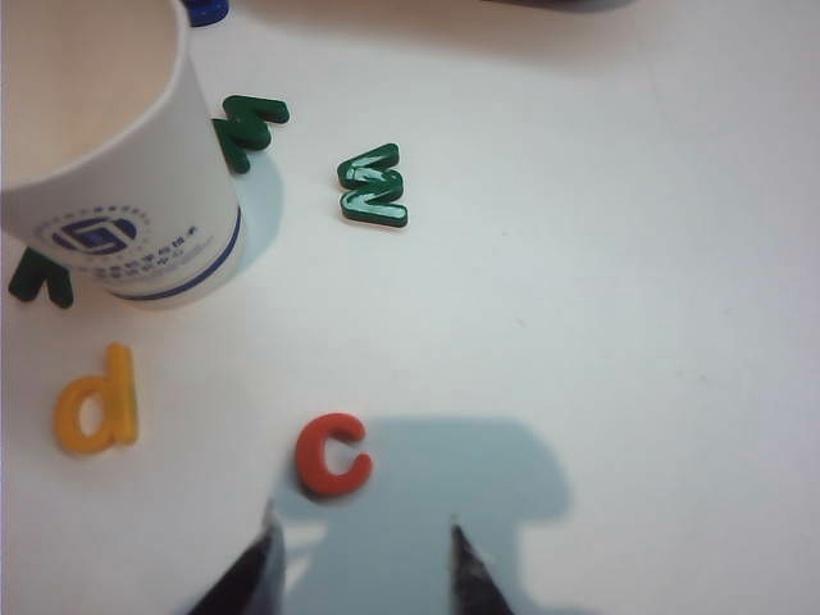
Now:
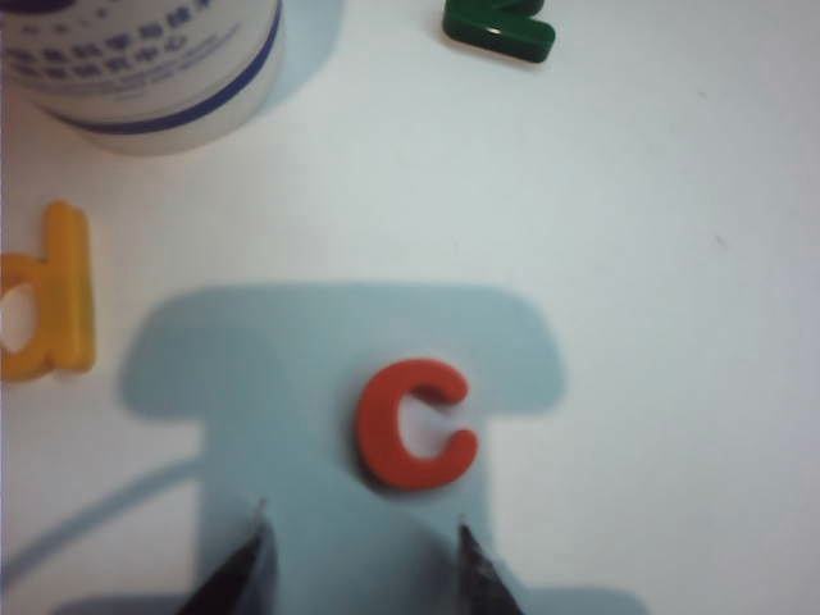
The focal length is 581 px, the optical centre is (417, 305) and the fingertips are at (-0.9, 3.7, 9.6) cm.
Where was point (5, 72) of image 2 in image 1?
[90, 277]
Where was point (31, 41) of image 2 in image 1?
[105, 264]
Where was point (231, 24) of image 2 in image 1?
[208, 237]
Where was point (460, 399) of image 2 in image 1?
[361, 437]
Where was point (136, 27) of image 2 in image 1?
[157, 250]
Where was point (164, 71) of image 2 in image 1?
[173, 266]
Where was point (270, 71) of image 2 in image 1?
[237, 252]
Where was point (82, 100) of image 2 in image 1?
[128, 285]
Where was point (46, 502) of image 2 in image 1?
[113, 527]
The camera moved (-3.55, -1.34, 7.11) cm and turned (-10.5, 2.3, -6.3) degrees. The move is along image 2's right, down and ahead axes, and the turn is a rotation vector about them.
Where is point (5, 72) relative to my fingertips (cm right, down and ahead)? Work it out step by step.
Match in image 1: (90, 277)
Lens distortion: small
With the camera's turn undone = (90, 277) rotated by (10.5, -2.3, 6.3) degrees = (59, 127)
Parallax in y = 127 - 72 = 55 px
Pixels from centre = 127 - 305 = -178 px
Depth = (focal length * move down - pixels from centre * move ahead) / parallax = (581 * (-1.34) - (-178) * 7.11) / 55 = (-778.54 - (-1265.58)) / 55 = 487.04 / 55 = 8.9 cm
Right of the camera = (x - centre x) * depth / focal length = (5 - 417) * 8.9 / 581 = -6.3 cm
Down from the camera = (y - centre y) * depth / focal length = (72 - 305) * 8.9 / 581 = -3.6 cm
Offset = (right, down, depth) - fingertips = (-6.3, -3.6, 8.9) - (-0.9, 3.7, 9.6) = (-5.4, -7.3, -0.7) cm
Between the fingers? no
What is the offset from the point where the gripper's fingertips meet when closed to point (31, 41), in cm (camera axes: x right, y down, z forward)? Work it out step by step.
Match in image 1: (105, 264)
Lens distortion: small
With the camera's turn undone = (105, 264) rotated by (10.5, -2.3, 6.3) degrees = (75, 114)
Parallax in y = 114 - 41 = 73 px
Pixels from centre = 114 - 305 = -191 px
Depth = (focal length * move down - pixels from centre * move ahead) / parallax = (581 * (-1.34) - (-191) * 7.11) / 73 = (-778.54 - (-1358.01)) / 73 = 579.47 / 73 = 7.9 cm
Right of the camera = (x - centre x) * depth / focal length = (31 - 417) * 7.9 / 581 = -5.2 cm
Down from the camera = (y - centre y) * depth / focal length = (41 - 305) * 7.9 / 581 = -3.6 cm
Offset = (right, down, depth) - fingertips = (-5.2, -3.6, 7.9) - (-0.9, 3.7, 9.6) = (-4.3, -7.3, -1.7) cm
Between the fingers? no
